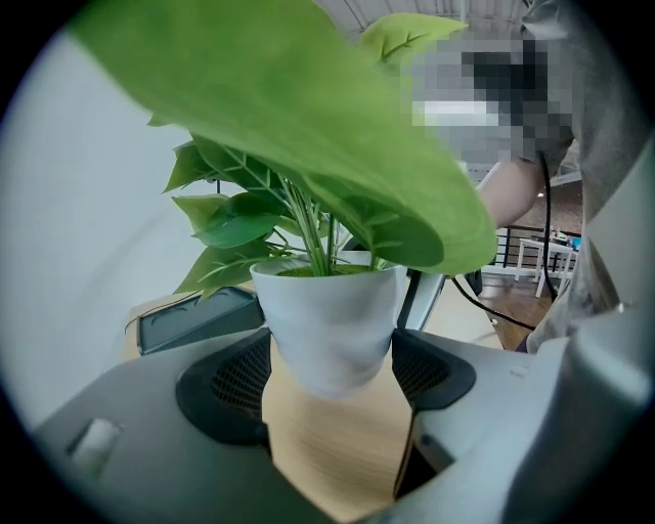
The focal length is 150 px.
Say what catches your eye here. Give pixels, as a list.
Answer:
- white pot [328, 322]

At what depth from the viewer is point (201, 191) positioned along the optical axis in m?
0.53

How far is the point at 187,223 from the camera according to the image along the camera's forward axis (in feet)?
1.63
